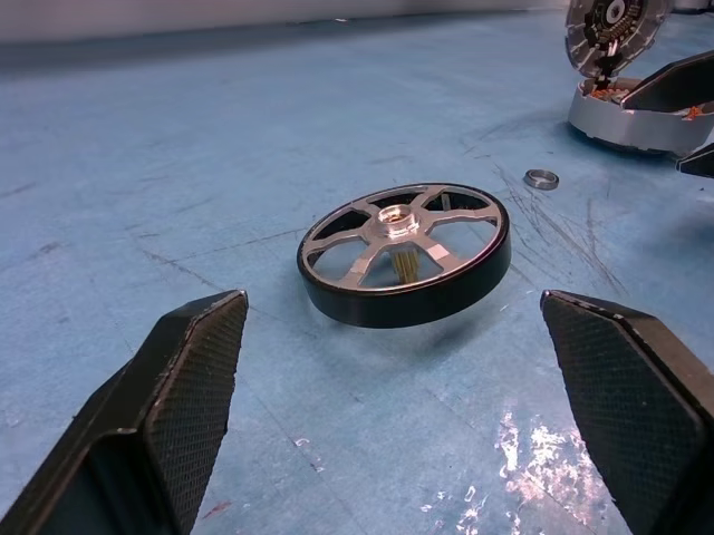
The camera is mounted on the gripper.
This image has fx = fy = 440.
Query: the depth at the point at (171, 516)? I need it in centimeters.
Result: Estimated at 6.5 centimeters.
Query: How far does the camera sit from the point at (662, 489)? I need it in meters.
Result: Depth: 0.066 meters.
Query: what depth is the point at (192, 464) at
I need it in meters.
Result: That's 0.072 meters.
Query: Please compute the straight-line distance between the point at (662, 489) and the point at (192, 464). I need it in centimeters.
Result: Around 7.4 centimeters.
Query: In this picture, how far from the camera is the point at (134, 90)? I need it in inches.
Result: It's about 14.2 inches away.
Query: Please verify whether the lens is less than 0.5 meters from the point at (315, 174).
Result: yep
